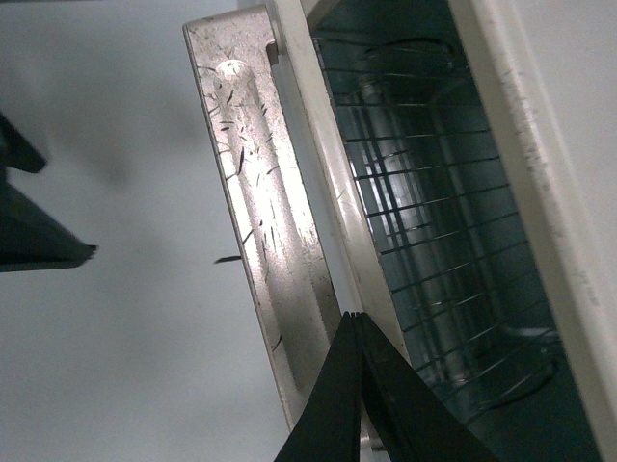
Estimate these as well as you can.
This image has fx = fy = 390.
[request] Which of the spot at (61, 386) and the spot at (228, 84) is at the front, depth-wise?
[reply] The spot at (228, 84).
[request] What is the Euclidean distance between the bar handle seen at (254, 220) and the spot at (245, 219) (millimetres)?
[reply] About 3mm.
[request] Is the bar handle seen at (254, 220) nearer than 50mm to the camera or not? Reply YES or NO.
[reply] NO.
